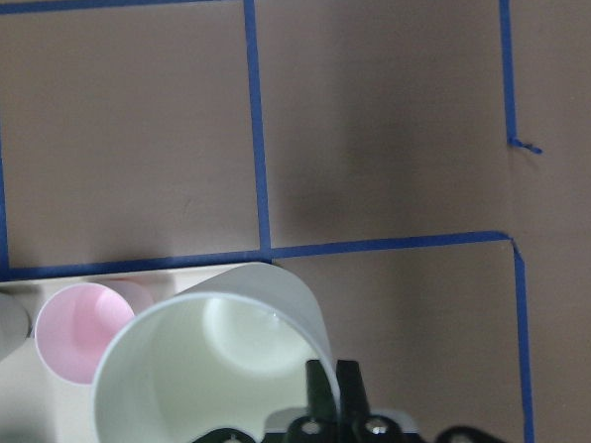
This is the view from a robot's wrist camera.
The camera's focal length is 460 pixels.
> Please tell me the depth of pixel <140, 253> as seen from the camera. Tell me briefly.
The camera sees pixel <140, 253> at a depth of 42.7 cm.
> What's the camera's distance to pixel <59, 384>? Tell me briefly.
From the lens, pixel <59, 384> is about 42.2 cm away.
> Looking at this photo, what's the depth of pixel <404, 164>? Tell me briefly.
The camera is separated from pixel <404, 164> by 43.2 cm.
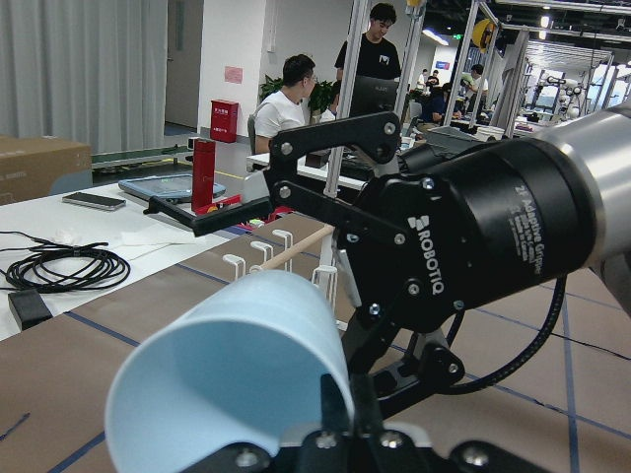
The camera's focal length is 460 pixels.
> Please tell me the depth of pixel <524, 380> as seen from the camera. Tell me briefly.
The camera sees pixel <524, 380> at a depth of 70.7 cm.
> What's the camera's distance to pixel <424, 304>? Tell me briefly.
From the lens, pixel <424, 304> is about 22.8 cm away.
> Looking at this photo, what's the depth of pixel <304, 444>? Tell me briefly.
The camera is separated from pixel <304, 444> by 11.3 cm.
